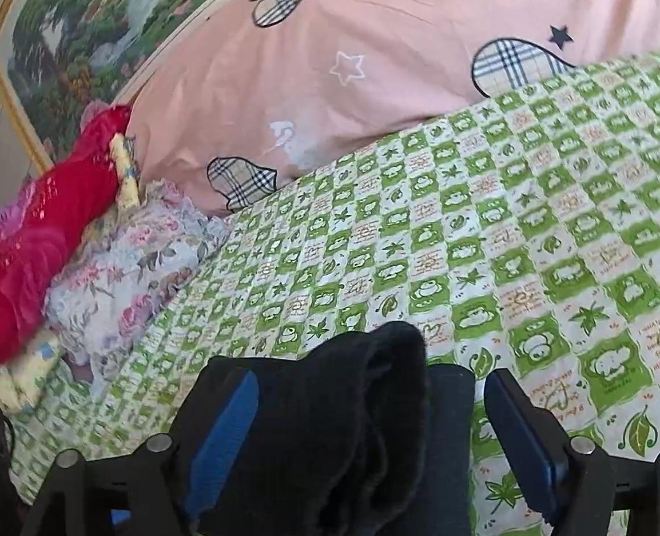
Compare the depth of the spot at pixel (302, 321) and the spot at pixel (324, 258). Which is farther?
the spot at pixel (324, 258)

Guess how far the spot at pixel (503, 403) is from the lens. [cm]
9.1 centimeters

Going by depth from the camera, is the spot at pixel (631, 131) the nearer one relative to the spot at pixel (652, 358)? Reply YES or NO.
NO

